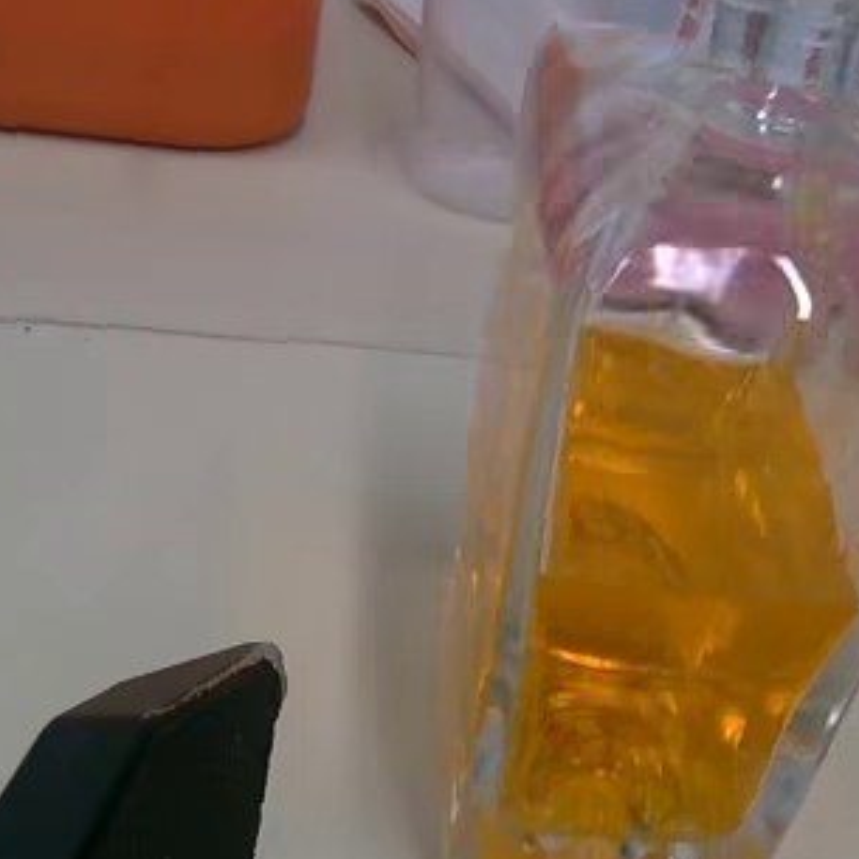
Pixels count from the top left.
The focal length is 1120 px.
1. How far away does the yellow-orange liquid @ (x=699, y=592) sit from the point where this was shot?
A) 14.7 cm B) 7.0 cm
A
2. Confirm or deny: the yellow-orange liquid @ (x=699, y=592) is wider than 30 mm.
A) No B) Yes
B
